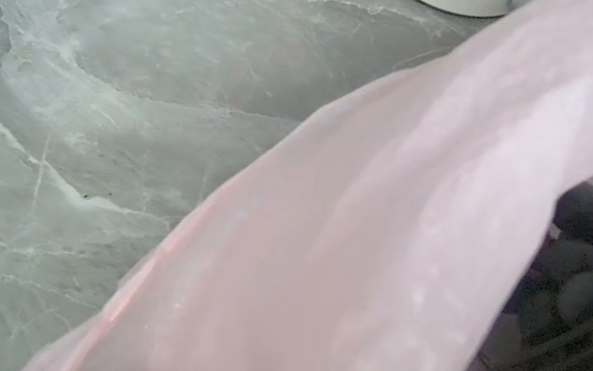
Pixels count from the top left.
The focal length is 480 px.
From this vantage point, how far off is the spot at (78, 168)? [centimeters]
roughly 20.5 centimeters
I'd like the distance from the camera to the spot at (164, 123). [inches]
roughly 8.7 inches
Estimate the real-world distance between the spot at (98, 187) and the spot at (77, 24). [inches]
roughly 3.4 inches
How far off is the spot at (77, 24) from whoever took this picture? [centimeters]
roughly 24.0 centimeters
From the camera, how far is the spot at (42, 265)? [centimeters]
roughly 18.4 centimeters
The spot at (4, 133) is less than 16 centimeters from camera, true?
no
